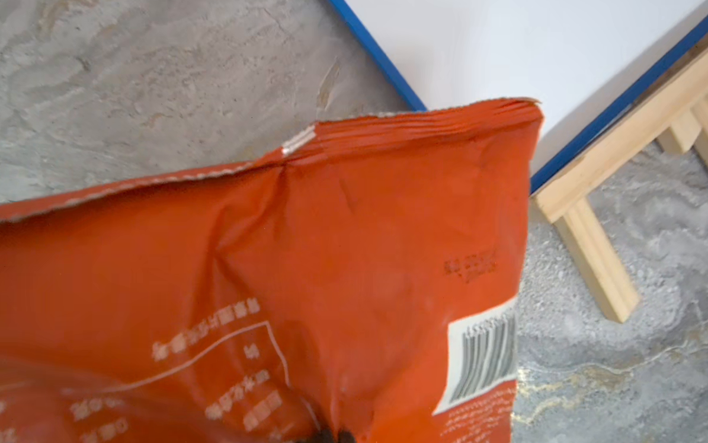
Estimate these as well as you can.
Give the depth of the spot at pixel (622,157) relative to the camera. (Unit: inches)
7.4in
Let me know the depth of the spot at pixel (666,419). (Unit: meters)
0.228m
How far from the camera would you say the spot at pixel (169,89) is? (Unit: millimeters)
195mm
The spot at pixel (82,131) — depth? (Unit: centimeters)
19.0cm
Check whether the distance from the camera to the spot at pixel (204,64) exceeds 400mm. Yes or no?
no
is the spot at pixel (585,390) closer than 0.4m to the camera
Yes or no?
yes
